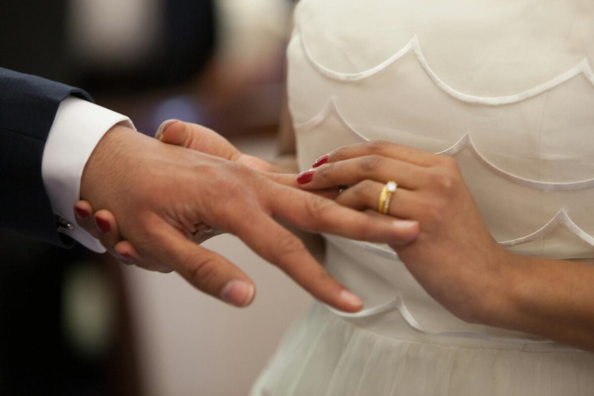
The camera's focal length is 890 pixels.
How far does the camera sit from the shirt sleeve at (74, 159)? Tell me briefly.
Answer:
About 537 mm from the camera.
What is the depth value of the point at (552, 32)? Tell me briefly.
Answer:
The depth is 497 mm.
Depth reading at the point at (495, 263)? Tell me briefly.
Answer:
That's 485 mm.
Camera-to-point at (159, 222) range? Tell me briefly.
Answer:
Roughly 511 mm from the viewpoint.
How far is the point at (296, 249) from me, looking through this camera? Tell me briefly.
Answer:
Its depth is about 483 mm.
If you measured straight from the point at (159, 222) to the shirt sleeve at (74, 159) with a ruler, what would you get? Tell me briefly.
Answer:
approx 72 mm
